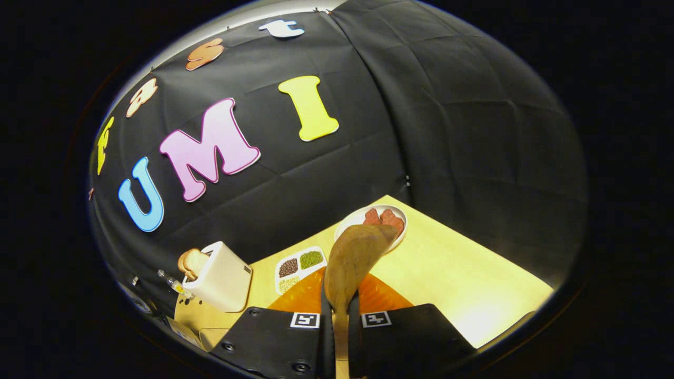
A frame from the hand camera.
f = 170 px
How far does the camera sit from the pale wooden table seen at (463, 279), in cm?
21 cm.
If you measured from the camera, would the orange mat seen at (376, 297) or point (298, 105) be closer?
The orange mat seen at (376, 297).
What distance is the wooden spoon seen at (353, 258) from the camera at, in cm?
10 cm.
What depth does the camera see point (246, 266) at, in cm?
44 cm.
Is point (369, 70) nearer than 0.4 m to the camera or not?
No.
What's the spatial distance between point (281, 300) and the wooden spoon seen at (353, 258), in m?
0.06 m.
